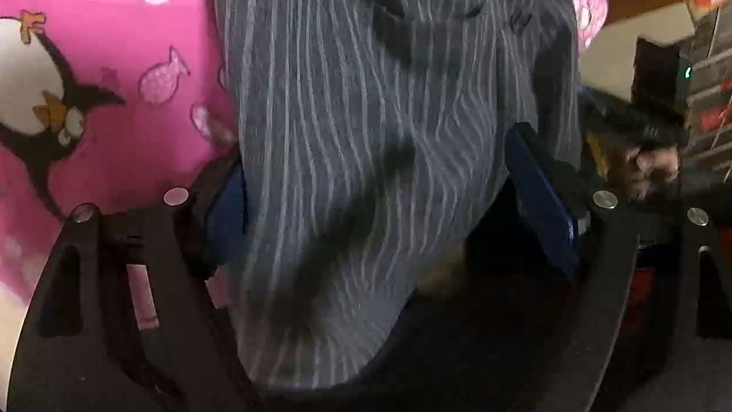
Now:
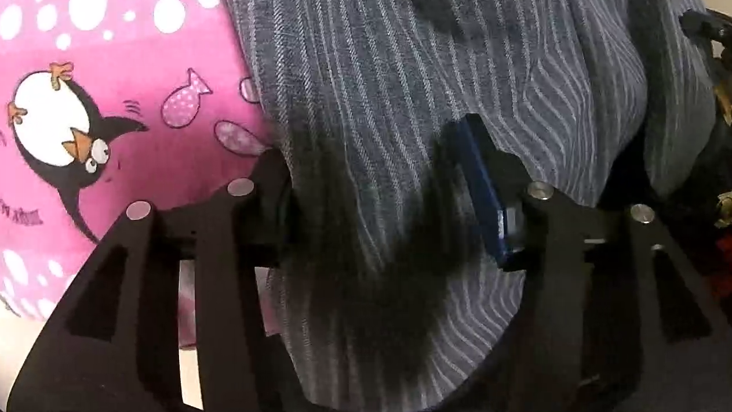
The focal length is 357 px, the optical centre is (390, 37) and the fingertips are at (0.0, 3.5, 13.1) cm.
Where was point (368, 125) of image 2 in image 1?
[330, 128]
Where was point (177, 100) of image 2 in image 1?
[155, 76]
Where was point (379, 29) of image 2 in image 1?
[347, 44]
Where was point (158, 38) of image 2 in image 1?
[142, 6]
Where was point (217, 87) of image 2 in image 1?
[196, 70]
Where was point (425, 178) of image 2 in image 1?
[369, 180]
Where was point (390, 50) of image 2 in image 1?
[356, 65]
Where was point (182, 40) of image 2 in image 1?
[166, 15]
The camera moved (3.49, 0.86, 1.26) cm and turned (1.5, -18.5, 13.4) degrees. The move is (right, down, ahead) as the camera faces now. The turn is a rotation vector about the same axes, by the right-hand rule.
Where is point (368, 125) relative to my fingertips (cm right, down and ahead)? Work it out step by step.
Same point in image 1: (330, 128)
Lens distortion: small
Without the rotation = (330, 128) rotated by (-1.5, 18.5, -13.4) degrees = (470, 137)
Shift in x = 470 - 368 = 102 px
Pixels from centre = 470 - 390 = 80 px
Depth = (focal length · move right - pixels from centre · move ahead) / shift = (357 · 3.49 - 80 · 1.26) / 102 = (1245.93 - 100.8) / 102 = 1145.13 / 102 = 11.2 cm
Right of the camera = (x - centre x) · depth / focal length = (368 - 390) · 11.2 / 357 = -0.7 cm
Down from the camera = (y - centre y) · depth / focal length = (125 - 37) · 11.2 / 357 = 2.8 cm
From the fingertips = (right, down, depth) - fingertips = (-0.7, 2.8, 11.2) - (0.0, 3.5, 13.1) = (-0.7, -0.7, -1.9) cm
Would closing now pinch that exact spot? maybe
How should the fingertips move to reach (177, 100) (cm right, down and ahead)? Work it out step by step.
Same point in image 1: (155, 76)
Lens distortion: large, but it has little effect on this depth
Without the rotation = (155, 76) rotated by (-1.5, 18.5, -13.4) degrees = (308, 114)
Shift in x = 308 - 177 = 131 px
Pixels from centre = 308 - 390 = -82 px
Depth = (focal length · move right - pixels from centre · move ahead) / shift = (357 · 3.49 - (-82) · 1.26) / 131 = (1245.93 - (-103.32)) / 131 = 1349.25 / 131 = 10.3 cm
Right of the camera ≈ -7.1 cm
Down from the camera ≈ 2.1 cm
From the fingertips = (right, down, depth) - fingertips = (-7.1, 2.1, 10.3) - (0.0, 3.5, 13.1) = (-7.1, -1.4, -2.8) cm
Would closing now pinch that exact spot? no
